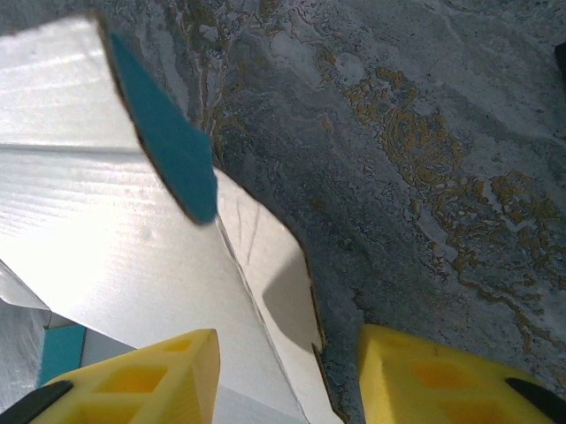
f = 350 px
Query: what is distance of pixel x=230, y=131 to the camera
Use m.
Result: It's about 0.195 m away.
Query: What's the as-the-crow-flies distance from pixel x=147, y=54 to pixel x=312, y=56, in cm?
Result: That's roughly 12.2 cm.
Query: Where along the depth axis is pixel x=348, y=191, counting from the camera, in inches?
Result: Around 6.4 in.
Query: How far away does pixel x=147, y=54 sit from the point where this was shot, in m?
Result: Roughly 0.227 m.
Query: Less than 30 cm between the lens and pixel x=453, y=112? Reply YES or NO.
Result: YES.
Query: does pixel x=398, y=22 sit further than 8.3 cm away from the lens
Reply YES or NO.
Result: YES.
